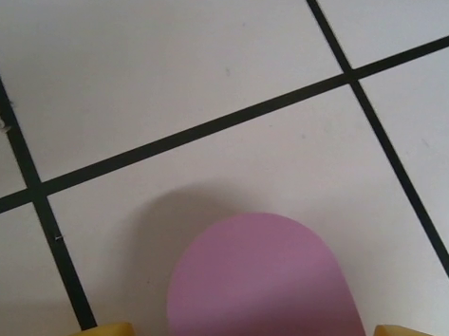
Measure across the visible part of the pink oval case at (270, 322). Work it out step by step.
Physical span ≈ 4.1 cm
Endpoints: (169, 322), (361, 322)
Apparent span = 361 - 169 = 192 px
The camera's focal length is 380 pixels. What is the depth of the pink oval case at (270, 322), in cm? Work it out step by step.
Depth = focal length · physical span / apparent span = 380 · 4.1 / 192 = 8.1 cm
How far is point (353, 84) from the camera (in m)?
0.121
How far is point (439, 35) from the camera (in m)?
0.130
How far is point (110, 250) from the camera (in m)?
0.099
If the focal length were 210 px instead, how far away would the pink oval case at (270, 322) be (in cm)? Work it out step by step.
Depth = focal length · physical span / apparent span = 210 · 4.1 / 192 = 4.5 cm
